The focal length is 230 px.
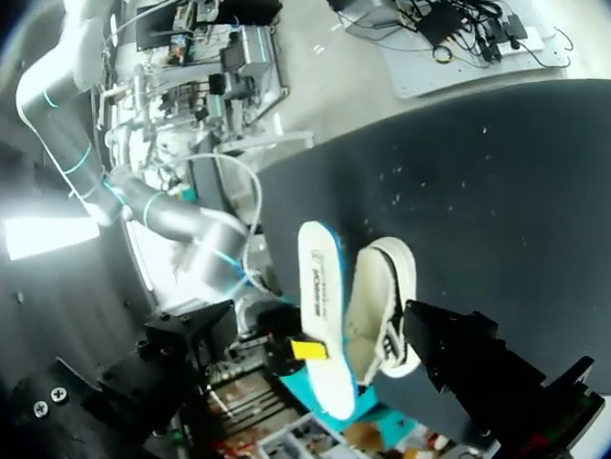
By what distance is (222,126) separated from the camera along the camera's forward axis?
2.911m

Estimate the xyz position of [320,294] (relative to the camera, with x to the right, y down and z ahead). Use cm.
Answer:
(1.3, 6.1, 21.1)

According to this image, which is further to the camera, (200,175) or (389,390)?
(200,175)

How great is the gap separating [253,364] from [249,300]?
414.5 cm

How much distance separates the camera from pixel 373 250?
292mm

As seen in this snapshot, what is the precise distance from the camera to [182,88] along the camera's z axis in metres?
3.131

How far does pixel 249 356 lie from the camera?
3741mm

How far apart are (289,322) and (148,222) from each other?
397 mm

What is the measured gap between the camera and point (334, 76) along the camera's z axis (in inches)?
46.19

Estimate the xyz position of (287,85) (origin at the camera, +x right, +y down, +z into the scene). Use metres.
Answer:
(-0.163, -1.138, 1.585)

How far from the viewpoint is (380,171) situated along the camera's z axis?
0.972 feet

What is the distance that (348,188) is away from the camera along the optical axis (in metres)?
0.363

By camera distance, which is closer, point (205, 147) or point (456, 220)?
point (456, 220)

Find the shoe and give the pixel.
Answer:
(383, 306)

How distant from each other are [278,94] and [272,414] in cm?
321.0

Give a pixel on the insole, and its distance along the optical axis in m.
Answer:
(318,306), 0.216 m

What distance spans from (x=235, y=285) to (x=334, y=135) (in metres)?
1.216

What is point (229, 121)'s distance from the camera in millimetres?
2858

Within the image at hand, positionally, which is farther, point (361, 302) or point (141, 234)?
point (141, 234)
